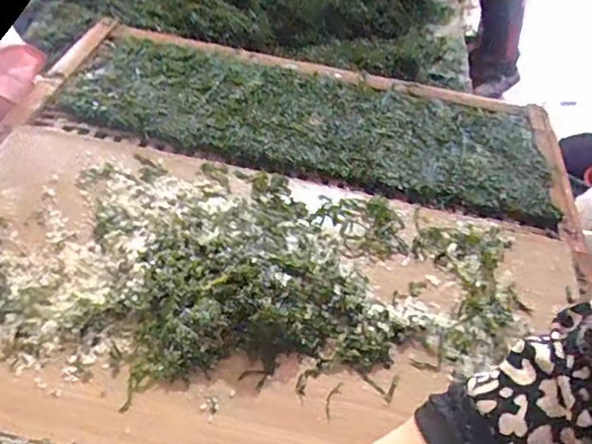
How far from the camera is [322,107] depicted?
787 mm

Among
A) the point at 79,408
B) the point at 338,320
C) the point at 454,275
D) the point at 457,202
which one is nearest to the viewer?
the point at 79,408

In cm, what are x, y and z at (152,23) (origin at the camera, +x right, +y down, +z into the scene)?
(-29.5, -40.7, 103.4)

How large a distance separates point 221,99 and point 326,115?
162 mm

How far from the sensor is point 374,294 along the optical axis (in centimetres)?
53.2

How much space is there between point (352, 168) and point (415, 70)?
602 mm

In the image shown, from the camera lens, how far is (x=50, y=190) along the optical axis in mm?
583

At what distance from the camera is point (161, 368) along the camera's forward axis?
1.479 ft

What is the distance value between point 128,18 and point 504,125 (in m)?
0.752

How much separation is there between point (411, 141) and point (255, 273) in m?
0.388

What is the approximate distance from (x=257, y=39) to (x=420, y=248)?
0.759 meters

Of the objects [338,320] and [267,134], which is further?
[267,134]

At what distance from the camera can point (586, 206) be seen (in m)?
1.526

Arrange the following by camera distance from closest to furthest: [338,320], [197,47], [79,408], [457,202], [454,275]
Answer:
[79,408] → [338,320] → [454,275] → [457,202] → [197,47]

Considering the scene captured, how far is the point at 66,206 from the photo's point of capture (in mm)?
571

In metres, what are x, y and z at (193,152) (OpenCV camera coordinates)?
(-0.141, -0.096, 0.693)

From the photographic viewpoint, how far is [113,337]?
47.0cm

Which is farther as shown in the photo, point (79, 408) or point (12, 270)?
point (12, 270)

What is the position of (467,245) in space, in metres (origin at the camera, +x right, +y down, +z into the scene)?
(0.201, 0.028, 0.589)

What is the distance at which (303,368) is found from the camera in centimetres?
46.9

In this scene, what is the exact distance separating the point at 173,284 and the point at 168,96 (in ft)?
1.208

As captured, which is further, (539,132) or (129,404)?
(539,132)

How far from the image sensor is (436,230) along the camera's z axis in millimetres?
601
